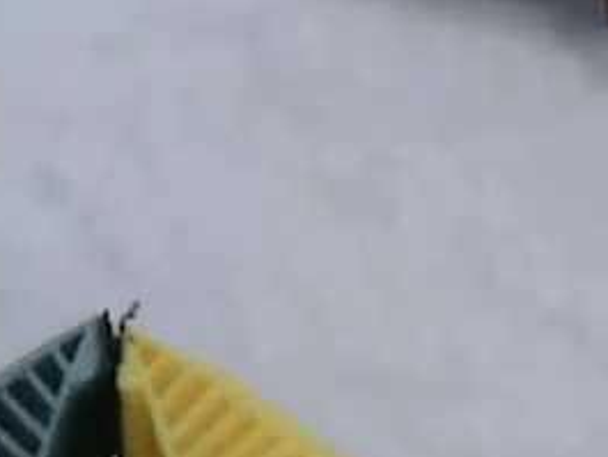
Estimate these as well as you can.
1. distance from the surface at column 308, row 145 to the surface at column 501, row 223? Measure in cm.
Straight line: 4.3 cm.
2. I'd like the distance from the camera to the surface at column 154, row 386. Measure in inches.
Close to 4.8 in.
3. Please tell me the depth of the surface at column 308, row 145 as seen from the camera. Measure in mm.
That's 212 mm.
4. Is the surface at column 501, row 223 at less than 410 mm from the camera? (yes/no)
yes
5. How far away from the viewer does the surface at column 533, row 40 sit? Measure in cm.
19.6 cm from the camera.
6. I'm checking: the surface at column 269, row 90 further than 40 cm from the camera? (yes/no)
no
